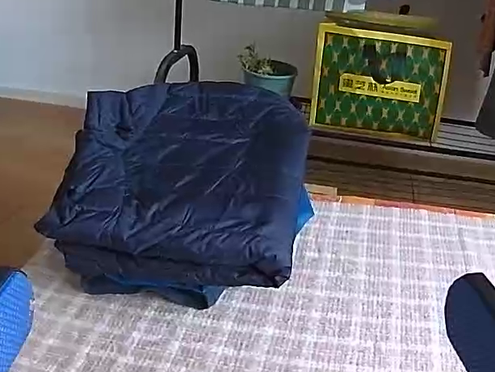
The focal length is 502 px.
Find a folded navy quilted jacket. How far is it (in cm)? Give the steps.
Pixel: (180, 178)
Edges: (65, 172), (300, 190)
Size in the image = √((300 − 65)² + (190 − 172)²) = 236 px
Physical size ≈ 26.4 cm
Distance from the camera = focal length × physical size ÷ size in the image = 502 × 26.4 ÷ 236 = 56.2 cm
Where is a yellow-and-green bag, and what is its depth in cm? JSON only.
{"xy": [383, 90], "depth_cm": 115.3}
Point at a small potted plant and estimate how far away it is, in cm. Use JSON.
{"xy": [270, 73], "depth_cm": 130.9}
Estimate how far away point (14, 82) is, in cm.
202.5
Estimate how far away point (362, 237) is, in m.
0.685
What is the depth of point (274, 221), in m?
0.509
